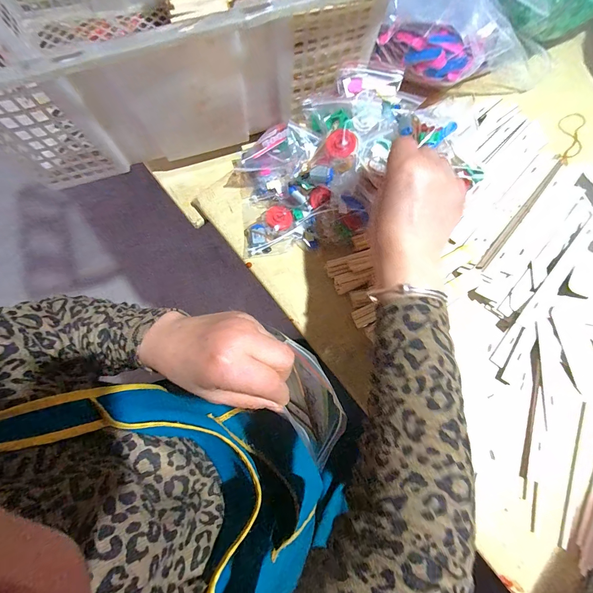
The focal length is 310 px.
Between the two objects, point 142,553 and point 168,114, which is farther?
point 168,114

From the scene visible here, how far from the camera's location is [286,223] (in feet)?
1.30

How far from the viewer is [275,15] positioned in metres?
0.28

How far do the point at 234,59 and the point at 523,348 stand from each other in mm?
443

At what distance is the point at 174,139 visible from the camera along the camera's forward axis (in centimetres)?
39.5

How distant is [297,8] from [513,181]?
0.32 metres

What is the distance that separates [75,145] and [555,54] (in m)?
0.68

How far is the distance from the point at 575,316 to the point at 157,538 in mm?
462

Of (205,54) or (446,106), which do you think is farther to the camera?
(446,106)

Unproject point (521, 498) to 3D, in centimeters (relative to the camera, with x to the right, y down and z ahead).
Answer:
(23.7, 21.2, 32.9)

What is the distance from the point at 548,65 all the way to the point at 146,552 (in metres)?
0.74

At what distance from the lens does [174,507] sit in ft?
0.79

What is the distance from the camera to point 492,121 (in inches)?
16.70

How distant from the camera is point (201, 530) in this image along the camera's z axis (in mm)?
253

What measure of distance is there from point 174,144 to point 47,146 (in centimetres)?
13.3

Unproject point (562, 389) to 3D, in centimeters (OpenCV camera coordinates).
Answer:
(29.8, 10.3, 35.0)

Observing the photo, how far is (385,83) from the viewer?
0.39 metres

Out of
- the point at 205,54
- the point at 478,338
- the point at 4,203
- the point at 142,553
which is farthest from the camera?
the point at 4,203

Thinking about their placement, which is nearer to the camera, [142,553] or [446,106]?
[142,553]

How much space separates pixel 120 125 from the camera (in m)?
0.35

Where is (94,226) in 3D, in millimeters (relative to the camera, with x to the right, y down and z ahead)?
(-796, -275, 1233)

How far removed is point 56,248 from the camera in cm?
133.1

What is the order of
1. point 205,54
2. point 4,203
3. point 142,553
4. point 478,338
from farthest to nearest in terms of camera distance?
point 4,203 → point 478,338 → point 205,54 → point 142,553
